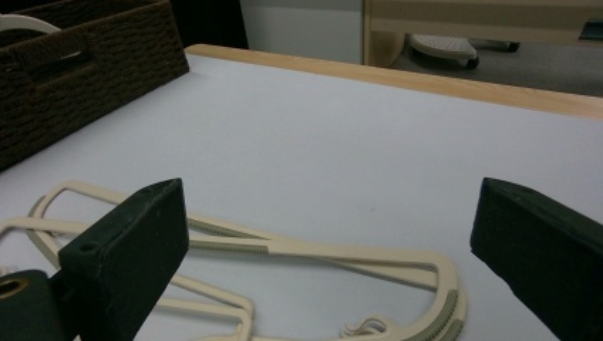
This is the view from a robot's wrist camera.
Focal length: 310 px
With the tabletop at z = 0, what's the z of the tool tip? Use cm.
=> 13.0 centimeters.
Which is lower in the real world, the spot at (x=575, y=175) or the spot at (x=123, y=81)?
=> The spot at (x=575, y=175).
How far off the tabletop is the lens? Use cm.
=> 20.9 centimeters.
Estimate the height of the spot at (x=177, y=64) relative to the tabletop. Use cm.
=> 2.2 centimeters.
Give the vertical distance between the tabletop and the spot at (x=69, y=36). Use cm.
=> 11.5 centimeters.
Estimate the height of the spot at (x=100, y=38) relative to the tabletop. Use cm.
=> 10.0 centimeters.
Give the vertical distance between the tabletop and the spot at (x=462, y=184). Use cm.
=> 0.0 centimeters.
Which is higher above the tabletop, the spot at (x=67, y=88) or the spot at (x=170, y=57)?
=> The spot at (x=67, y=88).
